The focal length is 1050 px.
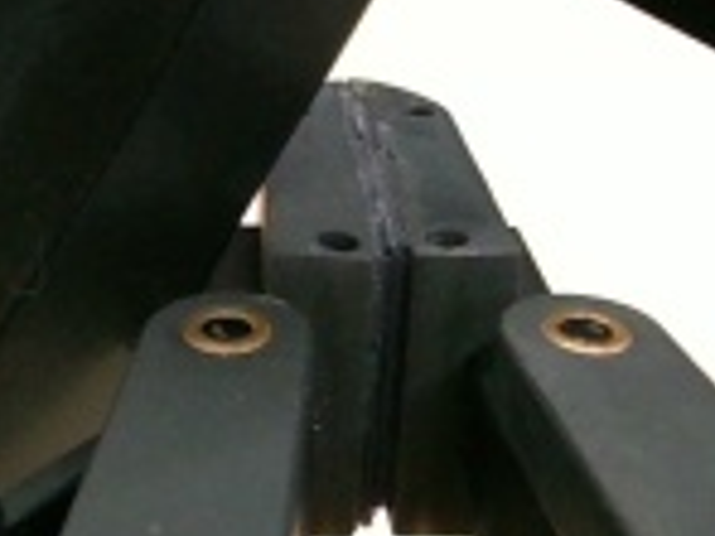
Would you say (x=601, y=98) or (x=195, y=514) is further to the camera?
(x=601, y=98)

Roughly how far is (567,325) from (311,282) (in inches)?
0.78

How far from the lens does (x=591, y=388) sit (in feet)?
0.238

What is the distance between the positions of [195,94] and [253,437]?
0.088ft

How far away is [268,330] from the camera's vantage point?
0.252 feet

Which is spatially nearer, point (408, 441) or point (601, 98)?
point (408, 441)

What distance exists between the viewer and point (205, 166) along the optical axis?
3.20 inches

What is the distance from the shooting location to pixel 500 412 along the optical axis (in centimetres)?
7.9

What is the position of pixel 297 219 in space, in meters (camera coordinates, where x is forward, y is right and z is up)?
(0.089, -0.005, 0.004)

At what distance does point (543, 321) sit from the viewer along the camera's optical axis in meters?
0.080

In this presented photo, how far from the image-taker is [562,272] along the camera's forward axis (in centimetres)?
38.6

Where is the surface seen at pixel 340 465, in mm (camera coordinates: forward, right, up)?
(88, -2, -16)

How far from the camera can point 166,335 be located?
76mm

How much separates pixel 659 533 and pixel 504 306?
0.029 m

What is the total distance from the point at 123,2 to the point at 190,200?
1.7cm

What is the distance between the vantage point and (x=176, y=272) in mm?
86

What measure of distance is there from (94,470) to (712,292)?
0.358m

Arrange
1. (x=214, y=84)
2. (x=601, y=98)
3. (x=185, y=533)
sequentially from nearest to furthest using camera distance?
(x=185, y=533), (x=214, y=84), (x=601, y=98)

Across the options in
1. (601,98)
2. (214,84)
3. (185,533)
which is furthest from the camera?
(601,98)

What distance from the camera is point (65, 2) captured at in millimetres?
76

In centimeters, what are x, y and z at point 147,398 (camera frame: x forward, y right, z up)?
(6.9, -1.4, -0.8)
